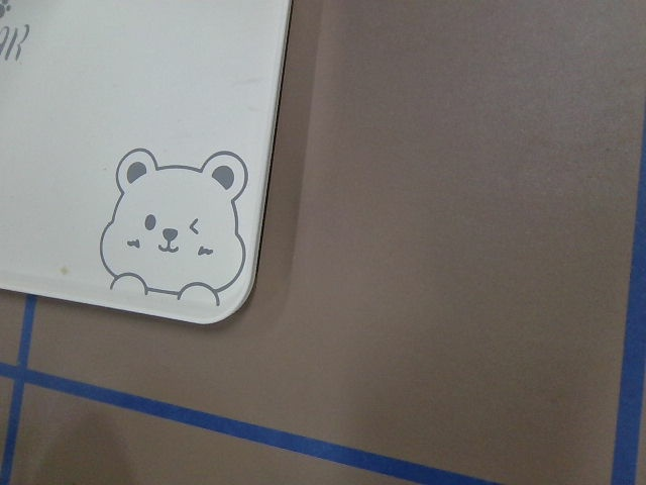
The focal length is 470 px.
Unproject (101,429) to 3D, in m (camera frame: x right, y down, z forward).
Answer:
(-0.155, 0.131, 0.324)

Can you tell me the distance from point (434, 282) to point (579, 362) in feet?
0.272

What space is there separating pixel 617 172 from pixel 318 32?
0.196 meters

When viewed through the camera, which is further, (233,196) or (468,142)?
(233,196)

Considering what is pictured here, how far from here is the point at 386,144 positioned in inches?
11.12

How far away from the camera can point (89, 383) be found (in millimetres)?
331

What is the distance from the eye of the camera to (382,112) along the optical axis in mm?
285

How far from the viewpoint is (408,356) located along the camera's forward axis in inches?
10.45

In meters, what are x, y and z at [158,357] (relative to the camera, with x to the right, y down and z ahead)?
(-0.112, 0.079, 0.316)

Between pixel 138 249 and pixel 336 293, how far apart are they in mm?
147

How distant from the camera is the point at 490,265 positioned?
0.844 ft

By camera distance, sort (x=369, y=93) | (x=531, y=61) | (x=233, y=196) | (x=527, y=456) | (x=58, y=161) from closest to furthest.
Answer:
1. (x=527, y=456)
2. (x=531, y=61)
3. (x=369, y=93)
4. (x=233, y=196)
5. (x=58, y=161)

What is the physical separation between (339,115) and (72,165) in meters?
0.212

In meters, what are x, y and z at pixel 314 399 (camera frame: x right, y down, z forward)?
(-0.006, 0.095, 0.280)

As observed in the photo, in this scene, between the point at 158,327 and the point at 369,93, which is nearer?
the point at 369,93

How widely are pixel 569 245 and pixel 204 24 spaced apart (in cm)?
27.8

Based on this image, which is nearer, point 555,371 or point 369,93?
point 555,371

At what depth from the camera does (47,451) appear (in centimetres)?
33.6

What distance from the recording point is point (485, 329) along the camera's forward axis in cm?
25.4

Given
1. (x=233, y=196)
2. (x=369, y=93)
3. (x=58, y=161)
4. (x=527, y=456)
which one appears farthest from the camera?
(x=58, y=161)

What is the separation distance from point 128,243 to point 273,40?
17.2 cm

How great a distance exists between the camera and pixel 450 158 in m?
0.270

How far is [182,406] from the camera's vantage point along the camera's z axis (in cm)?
30.6
